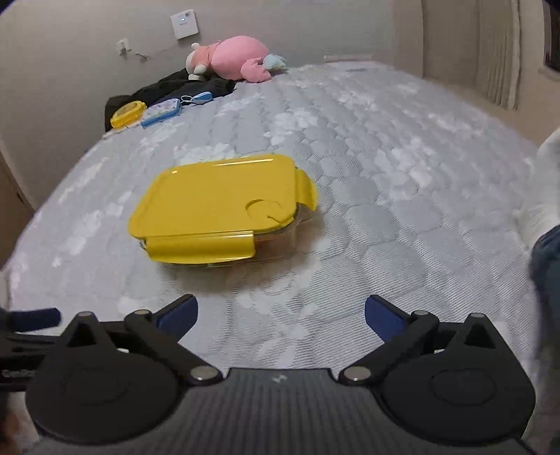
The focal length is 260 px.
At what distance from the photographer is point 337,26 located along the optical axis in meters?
1.044

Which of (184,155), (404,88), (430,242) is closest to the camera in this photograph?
(430,242)

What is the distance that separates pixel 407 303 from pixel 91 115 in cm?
186.4

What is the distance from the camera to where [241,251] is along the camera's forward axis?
0.233 metres

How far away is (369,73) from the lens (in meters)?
0.914

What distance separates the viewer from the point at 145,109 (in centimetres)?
85.0

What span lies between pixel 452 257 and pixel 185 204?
31.1 centimetres

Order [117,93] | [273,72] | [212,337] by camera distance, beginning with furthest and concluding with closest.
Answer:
[117,93] > [273,72] > [212,337]

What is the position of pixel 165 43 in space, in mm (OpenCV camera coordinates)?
(-628, -1065, 1033)

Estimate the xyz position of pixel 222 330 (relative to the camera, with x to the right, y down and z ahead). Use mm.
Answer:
(-56, 90, 238)

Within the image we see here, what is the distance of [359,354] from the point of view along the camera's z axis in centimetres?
20.0

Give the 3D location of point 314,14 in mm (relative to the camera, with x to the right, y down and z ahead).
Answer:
(187, -1191, 1000)

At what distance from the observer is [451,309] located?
0.680 feet

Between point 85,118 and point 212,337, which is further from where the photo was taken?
point 85,118

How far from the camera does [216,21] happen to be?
3.268 ft

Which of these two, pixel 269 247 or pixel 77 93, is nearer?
pixel 269 247

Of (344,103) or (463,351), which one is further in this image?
(344,103)

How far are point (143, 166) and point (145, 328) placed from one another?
562mm

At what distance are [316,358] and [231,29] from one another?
1492 millimetres

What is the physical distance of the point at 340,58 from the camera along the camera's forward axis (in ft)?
3.698

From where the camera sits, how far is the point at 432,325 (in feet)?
0.251

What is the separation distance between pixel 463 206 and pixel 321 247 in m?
0.220

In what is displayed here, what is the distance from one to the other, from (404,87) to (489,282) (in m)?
0.802
